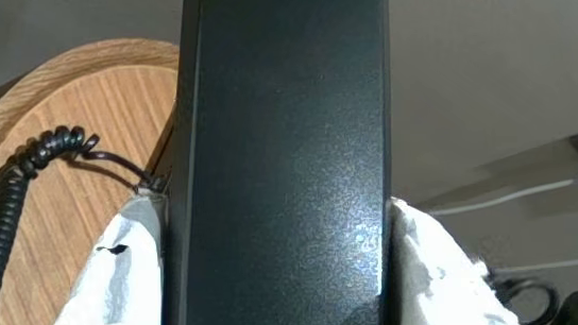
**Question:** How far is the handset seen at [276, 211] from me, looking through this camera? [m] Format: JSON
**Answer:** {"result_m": 0.098}

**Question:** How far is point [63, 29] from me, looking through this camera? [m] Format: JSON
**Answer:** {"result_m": 0.621}

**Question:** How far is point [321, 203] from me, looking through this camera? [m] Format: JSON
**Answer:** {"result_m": 0.099}

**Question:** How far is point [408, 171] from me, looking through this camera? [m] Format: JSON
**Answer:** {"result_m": 0.851}

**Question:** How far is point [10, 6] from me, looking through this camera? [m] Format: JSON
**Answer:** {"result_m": 0.592}

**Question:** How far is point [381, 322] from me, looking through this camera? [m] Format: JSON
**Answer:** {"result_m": 0.095}

